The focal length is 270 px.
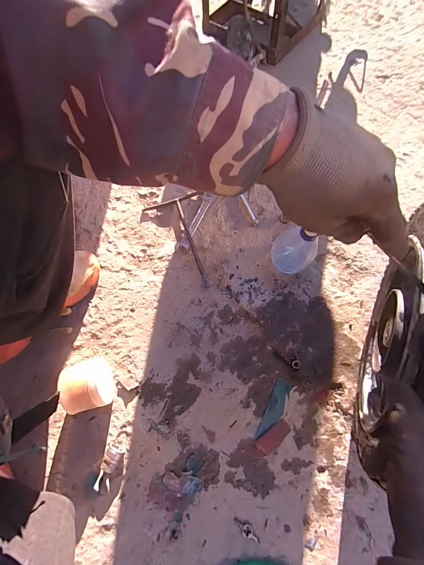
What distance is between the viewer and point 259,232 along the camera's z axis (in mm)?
637

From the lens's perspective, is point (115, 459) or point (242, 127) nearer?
point (242, 127)

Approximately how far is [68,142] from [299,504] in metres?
0.614

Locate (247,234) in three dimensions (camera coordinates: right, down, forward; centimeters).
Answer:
(8.4, -11.2, 63.5)

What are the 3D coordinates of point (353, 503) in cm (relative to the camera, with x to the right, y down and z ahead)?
(24.3, 37.9, 46.4)

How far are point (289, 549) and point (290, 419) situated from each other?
196 millimetres

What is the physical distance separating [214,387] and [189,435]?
0.095m

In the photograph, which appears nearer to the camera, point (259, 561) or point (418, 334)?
point (418, 334)

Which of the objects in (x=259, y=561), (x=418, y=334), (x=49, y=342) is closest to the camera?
(x=418, y=334)

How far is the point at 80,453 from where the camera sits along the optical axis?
1.631 feet

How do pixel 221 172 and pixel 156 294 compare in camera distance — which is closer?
pixel 221 172

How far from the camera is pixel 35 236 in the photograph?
0.320 m

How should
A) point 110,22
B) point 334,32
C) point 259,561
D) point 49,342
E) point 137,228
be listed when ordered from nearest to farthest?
point 110,22, point 259,561, point 49,342, point 137,228, point 334,32

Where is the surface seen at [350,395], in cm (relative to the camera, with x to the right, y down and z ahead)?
(26.5, 21.7, 51.8)

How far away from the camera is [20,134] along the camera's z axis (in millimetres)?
198

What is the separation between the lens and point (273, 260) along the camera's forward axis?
59.8 cm

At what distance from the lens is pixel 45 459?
49.7cm

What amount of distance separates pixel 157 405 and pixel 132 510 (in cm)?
17.2

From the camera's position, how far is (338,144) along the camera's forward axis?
0.185 metres

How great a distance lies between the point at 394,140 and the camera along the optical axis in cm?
71.3

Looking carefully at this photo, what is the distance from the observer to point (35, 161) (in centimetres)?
22.0

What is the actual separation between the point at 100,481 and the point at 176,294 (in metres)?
0.364

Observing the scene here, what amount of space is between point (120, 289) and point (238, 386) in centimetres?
32.3
